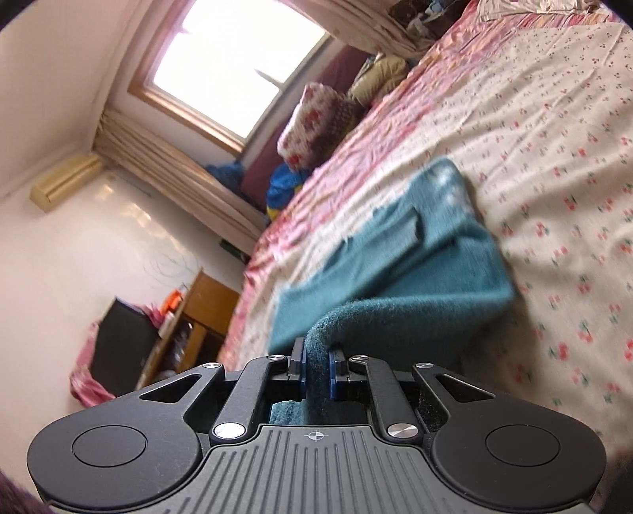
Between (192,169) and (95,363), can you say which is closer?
(95,363)

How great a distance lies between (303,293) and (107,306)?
1.82 m

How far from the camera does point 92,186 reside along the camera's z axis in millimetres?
2084

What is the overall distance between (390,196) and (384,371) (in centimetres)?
53.7

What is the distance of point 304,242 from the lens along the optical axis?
86.2 cm

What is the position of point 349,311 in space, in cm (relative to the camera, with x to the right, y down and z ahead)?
(1.4, 1.7, 12.6)

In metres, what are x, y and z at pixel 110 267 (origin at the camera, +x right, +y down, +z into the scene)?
(-1.578, -0.036, 1.850)

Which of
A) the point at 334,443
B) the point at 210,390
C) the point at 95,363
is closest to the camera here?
the point at 334,443

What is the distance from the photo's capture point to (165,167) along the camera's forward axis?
2.37 m

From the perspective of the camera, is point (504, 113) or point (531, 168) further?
point (504, 113)

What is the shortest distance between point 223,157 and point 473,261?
106.19 inches

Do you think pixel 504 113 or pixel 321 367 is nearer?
pixel 321 367

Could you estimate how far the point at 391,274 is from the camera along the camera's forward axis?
0.38 metres

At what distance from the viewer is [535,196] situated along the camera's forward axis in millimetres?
240

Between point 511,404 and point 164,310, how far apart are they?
197.7cm

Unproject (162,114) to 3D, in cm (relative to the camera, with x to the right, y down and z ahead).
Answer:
(-146.9, -150.6, 222.4)

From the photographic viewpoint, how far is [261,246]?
4.951ft

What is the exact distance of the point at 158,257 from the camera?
2228 millimetres

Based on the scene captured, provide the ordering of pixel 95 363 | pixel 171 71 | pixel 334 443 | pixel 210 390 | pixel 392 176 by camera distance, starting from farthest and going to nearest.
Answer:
pixel 171 71 > pixel 95 363 > pixel 392 176 > pixel 210 390 > pixel 334 443

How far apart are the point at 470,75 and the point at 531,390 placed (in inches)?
27.69

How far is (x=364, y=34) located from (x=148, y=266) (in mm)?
2441

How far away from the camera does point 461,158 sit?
0.41 m

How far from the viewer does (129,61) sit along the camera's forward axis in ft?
5.93
